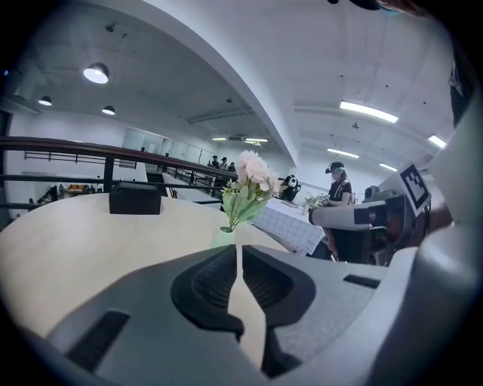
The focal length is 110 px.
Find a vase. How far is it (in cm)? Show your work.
Location: (225, 236)
Opposite edges: (213, 237), (235, 237)
Apparent size = 235 - 213 = 22 px
True size ≈ 4.5 cm
Depth = focal length · true size / apparent size = 110 · 4.5 / 22 = 22.5 cm
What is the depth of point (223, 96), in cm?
284.6
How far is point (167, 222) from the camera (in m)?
0.39
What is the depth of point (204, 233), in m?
0.41
